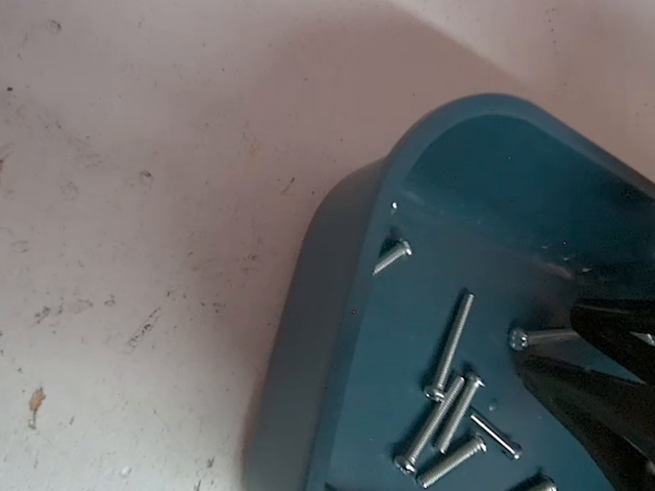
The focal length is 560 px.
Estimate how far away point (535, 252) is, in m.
0.25
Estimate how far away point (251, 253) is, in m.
0.19
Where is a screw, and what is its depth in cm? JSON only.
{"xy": [471, 450], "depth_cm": 23.5}
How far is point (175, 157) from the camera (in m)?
0.18
